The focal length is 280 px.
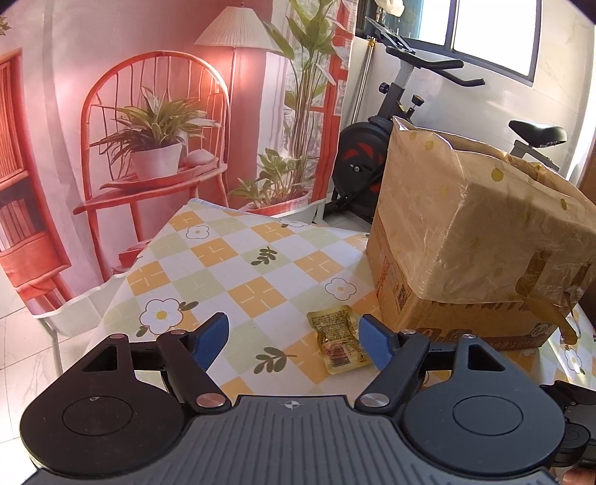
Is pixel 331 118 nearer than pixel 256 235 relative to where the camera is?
No

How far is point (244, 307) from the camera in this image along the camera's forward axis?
0.334 meters

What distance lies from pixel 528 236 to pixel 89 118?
0.768 meters

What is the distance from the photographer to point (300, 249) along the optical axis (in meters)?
0.436

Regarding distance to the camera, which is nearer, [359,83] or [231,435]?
[231,435]

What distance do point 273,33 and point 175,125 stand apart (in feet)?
1.262

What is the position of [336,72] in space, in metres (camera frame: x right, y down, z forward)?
(0.157, -0.646, 0.846)

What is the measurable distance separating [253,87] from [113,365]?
0.795m

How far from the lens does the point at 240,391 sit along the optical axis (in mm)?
248

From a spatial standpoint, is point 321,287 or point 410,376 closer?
point 410,376

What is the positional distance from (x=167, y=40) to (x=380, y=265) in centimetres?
65.7

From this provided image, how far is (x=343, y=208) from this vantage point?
146.9 centimetres

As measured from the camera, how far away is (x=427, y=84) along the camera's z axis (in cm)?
109.9

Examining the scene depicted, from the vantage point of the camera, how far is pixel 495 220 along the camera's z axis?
178mm

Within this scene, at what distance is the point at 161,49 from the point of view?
18.10 inches

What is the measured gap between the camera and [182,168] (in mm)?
688

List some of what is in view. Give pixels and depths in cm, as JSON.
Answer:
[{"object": "checked tablecloth", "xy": [238, 261], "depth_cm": 39.9}, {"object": "flat golden sachet", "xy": [340, 337], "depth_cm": 30.4}, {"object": "cardboard box", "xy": [465, 238], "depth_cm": 19.3}]

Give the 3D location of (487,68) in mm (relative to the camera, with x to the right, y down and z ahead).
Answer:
(932, -878, 858)
